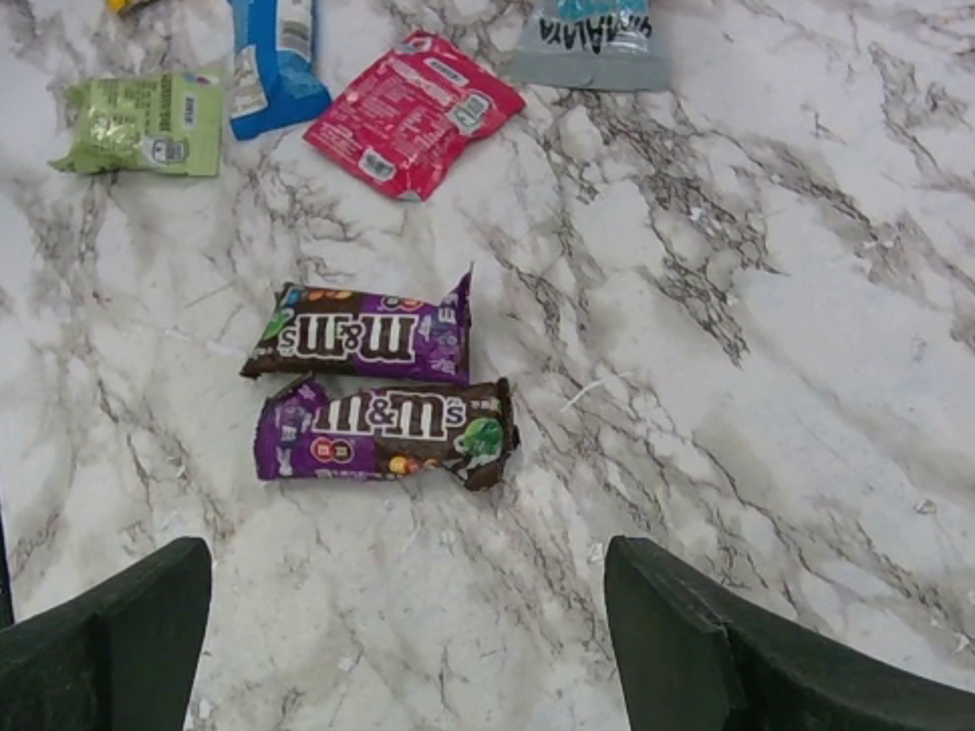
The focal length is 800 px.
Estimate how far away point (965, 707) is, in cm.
6.9
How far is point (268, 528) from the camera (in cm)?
38.7
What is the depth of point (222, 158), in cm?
48.1
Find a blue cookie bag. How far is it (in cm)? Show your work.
Position in the image: (281, 93)
Edges: (237, 54), (316, 50)
Size in the image = √((316 − 237)² + (54 − 50)²) = 79 px
Real size ≈ 4.7 cm
Distance from the camera = focal length × real size ÷ size in the image = 800 × 4.7 ÷ 79 = 47.6 cm
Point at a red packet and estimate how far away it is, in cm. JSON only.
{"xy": [428, 99], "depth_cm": 46.0}
